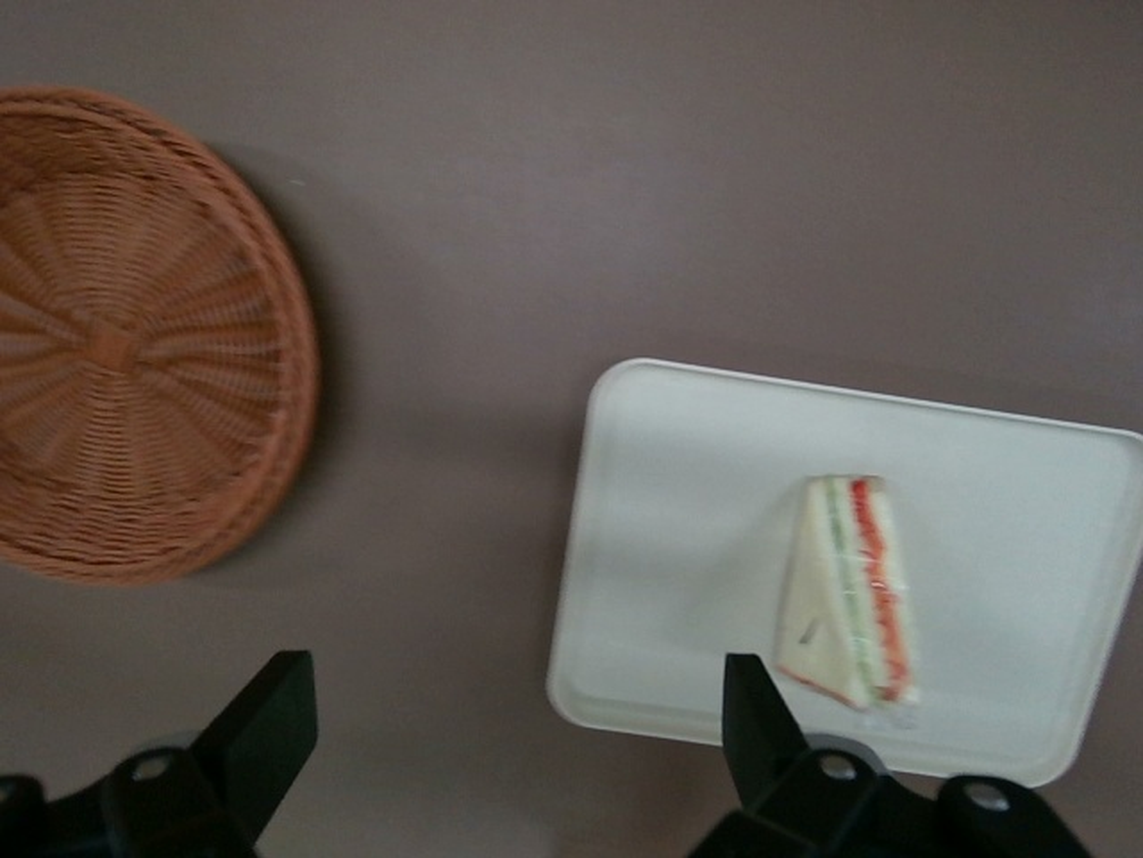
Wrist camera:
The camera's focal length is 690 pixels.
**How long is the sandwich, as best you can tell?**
14.3cm.

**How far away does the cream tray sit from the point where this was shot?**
47.2cm.

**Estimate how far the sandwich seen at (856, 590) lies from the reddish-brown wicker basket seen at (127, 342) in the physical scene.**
48.3cm.

